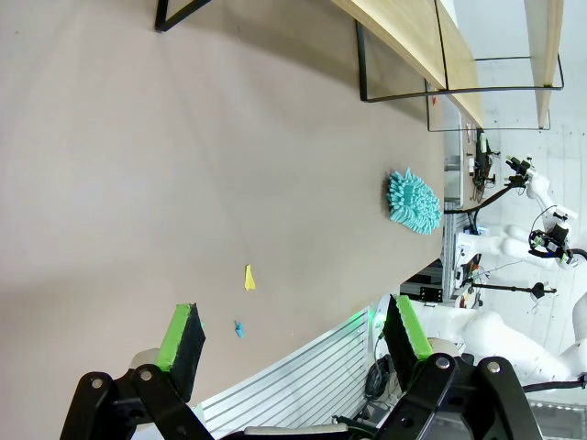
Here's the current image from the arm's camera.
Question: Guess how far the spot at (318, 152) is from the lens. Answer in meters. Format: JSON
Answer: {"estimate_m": 0.480}

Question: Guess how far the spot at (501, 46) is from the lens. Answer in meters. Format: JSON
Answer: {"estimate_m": 2.276}

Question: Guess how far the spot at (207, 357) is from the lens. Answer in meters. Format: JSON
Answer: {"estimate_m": 0.345}

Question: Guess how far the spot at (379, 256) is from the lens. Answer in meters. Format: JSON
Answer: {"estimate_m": 0.663}

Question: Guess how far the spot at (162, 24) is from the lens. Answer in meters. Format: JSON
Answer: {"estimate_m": 0.261}

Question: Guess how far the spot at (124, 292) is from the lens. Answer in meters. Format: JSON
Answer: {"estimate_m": 0.269}

